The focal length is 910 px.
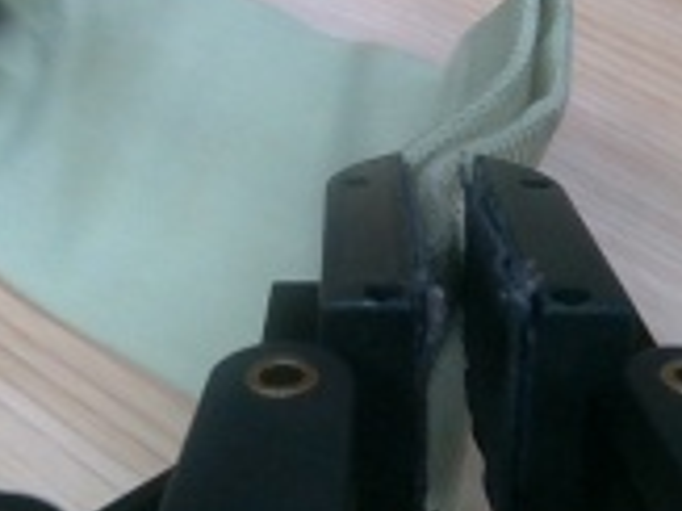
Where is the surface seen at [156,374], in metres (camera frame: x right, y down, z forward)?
(-0.035, 0.022, 0.173)

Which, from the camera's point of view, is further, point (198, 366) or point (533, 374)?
point (198, 366)

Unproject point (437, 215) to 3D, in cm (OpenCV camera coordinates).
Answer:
(1.1, -0.5, 10.5)

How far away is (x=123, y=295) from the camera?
0.587ft

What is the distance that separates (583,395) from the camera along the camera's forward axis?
0.077 meters

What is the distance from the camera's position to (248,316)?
17.6 centimetres

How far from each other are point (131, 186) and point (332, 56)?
0.168 feet

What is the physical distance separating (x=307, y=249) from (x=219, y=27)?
0.056 meters

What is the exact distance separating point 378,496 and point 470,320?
0.077 feet

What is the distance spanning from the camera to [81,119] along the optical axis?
0.634 feet

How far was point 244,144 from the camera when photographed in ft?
0.622

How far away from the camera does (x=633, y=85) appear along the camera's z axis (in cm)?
19.1

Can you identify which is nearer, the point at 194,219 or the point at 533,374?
the point at 533,374

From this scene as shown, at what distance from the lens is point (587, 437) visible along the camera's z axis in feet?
0.255

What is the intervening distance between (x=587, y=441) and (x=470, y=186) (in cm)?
3.4

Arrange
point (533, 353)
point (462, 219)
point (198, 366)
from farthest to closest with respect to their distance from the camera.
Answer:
point (198, 366)
point (462, 219)
point (533, 353)

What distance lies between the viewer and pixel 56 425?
17.1 centimetres
